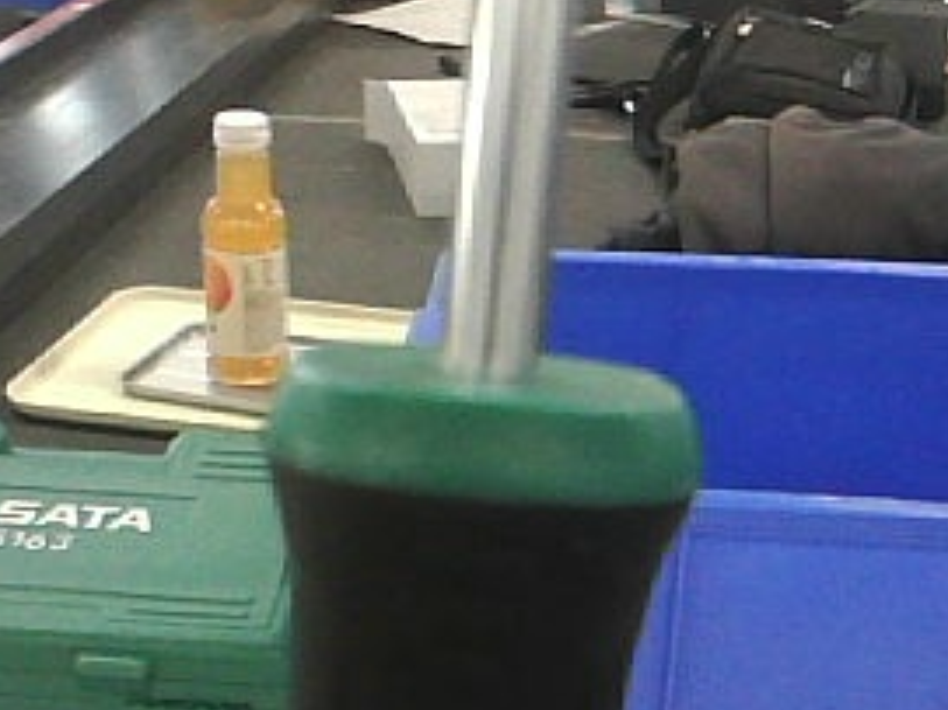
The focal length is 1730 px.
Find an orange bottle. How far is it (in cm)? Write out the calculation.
Position in the image: (239, 250)
Opposite edges: (238, 109), (250, 389)
Size in pixels = √((250 - 238)² + (389 - 109)²) = 280 px
Actual size ≈ 20.1 cm
Distance from the camera = focal length × actual size / size in pixels = 1730 × 20.1 / 280 = 124.2 cm
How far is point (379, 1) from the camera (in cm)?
262.6
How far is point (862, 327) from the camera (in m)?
1.052
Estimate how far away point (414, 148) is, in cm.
170.3
